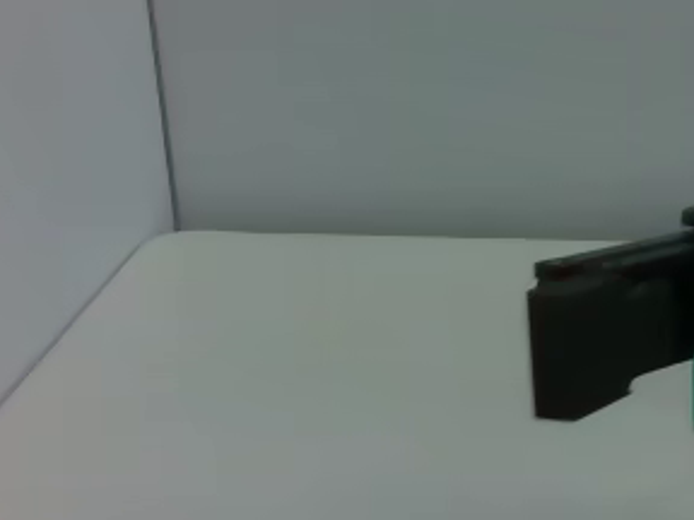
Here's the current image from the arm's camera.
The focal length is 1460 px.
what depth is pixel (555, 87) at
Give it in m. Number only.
0.783
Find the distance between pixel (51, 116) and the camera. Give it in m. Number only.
0.697
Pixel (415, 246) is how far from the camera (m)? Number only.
0.805
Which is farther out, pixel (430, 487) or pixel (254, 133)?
pixel (254, 133)
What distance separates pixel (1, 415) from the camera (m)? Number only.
0.656
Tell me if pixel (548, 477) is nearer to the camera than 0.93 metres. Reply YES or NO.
YES.
